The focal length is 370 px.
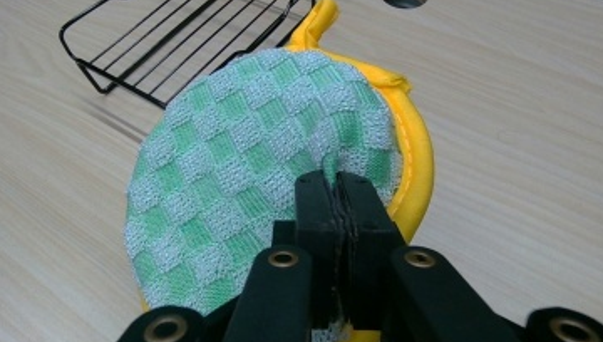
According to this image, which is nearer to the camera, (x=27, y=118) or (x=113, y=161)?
(x=113, y=161)

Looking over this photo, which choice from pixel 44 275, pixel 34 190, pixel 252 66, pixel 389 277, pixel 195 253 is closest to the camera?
pixel 389 277

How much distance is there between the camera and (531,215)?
25.7cm

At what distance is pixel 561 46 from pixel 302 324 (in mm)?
401

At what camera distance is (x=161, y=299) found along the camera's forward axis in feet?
0.402

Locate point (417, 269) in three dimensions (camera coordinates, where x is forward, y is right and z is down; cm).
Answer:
(6.8, 2.2, 1.8)

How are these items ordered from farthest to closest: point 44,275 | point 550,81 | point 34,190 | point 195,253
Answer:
point 550,81, point 34,190, point 44,275, point 195,253

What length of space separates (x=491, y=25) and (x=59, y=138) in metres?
0.414

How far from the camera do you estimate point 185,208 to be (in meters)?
0.131

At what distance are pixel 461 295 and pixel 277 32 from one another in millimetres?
350

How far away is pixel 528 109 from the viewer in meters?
0.305

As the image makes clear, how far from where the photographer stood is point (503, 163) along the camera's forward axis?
280mm

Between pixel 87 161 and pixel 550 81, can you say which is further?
pixel 550 81

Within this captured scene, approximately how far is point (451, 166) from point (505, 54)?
0.141 metres

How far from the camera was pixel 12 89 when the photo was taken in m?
0.344

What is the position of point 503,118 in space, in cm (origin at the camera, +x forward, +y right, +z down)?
(30.2, 16.6, -4.3)

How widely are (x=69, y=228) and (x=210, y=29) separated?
0.232 meters

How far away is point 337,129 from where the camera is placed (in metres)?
0.115

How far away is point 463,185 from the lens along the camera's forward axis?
27.2 cm

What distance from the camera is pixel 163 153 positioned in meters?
0.146

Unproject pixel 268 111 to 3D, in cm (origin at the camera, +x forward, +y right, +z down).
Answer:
(12.9, -1.2, -2.1)

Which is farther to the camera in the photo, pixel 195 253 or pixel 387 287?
pixel 195 253

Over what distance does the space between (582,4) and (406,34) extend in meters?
0.184
